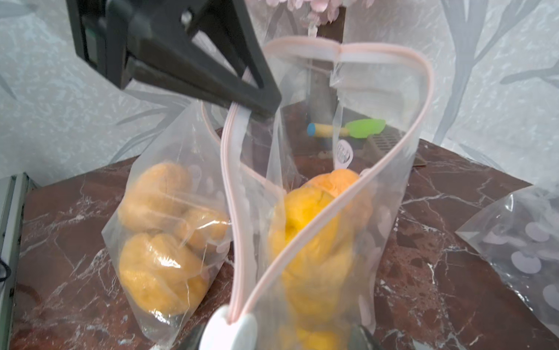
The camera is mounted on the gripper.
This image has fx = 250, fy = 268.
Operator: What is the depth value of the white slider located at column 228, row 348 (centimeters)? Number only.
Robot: 7.0
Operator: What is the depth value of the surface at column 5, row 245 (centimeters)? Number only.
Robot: 34.2
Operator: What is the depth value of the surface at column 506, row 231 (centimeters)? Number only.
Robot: 30.9
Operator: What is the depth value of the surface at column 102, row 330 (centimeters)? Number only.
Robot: 25.0
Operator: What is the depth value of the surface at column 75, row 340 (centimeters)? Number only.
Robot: 24.3
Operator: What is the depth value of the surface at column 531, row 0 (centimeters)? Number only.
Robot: 39.1
